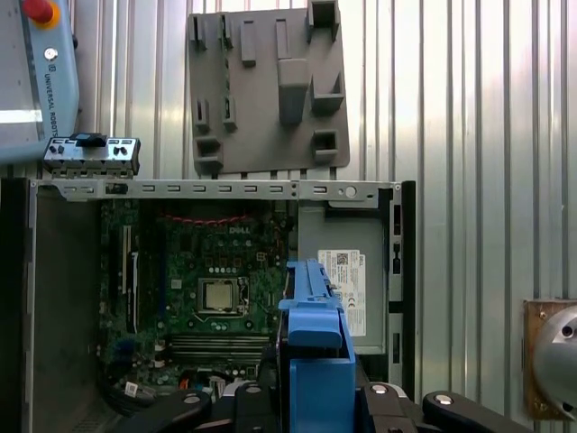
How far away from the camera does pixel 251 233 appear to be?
45.9cm

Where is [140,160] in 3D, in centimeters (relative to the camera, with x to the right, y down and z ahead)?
(-20.0, -8.2, 47.7)

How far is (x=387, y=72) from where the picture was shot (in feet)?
1.600

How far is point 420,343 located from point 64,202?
1.541ft

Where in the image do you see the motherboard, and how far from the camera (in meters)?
(207, 290), 0.453 meters

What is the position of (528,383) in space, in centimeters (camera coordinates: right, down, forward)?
(31.9, 21.7, 46.9)

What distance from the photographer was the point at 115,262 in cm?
45.4

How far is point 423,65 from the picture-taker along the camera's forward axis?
0.489 meters

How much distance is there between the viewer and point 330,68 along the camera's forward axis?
18.71 inches

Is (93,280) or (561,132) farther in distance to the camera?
(561,132)

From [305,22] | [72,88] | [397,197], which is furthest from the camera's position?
[305,22]

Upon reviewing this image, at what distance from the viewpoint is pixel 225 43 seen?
1.521ft

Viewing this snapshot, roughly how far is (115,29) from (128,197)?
1.037ft

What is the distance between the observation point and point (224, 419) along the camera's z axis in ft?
0.328

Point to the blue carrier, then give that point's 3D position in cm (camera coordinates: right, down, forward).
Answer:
(315, 362), at (0.8, 4.5, 11.3)

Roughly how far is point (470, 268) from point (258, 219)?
0.965 ft

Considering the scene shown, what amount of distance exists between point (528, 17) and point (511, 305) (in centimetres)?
40.0

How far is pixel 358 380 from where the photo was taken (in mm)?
120
